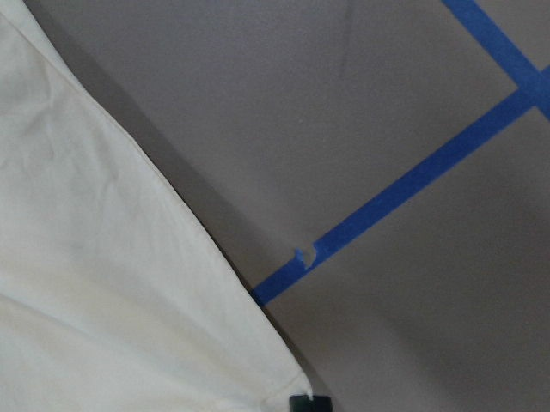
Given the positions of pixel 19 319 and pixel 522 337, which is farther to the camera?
pixel 19 319

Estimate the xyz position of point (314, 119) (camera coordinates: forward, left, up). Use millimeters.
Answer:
(195, -19, 42)

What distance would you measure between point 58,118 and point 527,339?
263 mm

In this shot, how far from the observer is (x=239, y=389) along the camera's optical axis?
0.182m

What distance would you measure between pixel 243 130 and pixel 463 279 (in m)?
0.126

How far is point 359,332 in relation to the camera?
0.618 ft

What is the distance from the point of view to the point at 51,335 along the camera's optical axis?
212 millimetres

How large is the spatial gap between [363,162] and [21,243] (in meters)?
0.193

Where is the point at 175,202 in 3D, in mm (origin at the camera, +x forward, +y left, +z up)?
(209, 53, 1)

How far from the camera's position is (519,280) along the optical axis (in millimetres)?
172

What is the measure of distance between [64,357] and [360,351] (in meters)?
0.154

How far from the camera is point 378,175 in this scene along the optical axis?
18.7 cm

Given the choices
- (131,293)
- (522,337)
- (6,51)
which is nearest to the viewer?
(522,337)

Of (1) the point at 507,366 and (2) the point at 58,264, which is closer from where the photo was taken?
(1) the point at 507,366

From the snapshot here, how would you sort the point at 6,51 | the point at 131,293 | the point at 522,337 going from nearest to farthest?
1. the point at 522,337
2. the point at 131,293
3. the point at 6,51

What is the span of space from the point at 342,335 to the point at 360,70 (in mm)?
127

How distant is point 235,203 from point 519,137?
134 millimetres

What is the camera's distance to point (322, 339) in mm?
193

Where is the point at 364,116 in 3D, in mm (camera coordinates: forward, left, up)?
(189, -42, 42)

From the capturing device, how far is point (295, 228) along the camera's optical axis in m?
0.196

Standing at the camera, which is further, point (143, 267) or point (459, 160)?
point (143, 267)

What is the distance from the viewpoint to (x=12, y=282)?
0.723ft

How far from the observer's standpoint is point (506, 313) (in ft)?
0.569
